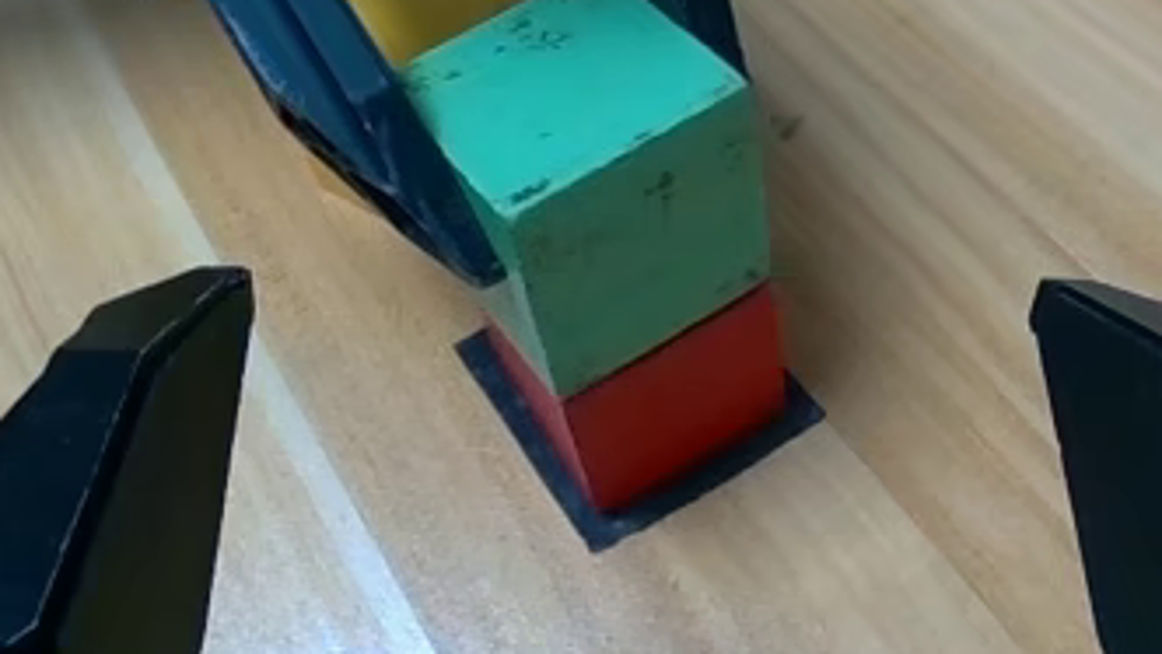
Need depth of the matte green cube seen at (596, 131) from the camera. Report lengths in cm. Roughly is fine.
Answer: approx. 20 cm
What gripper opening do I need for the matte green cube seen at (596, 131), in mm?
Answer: approx. 43 mm
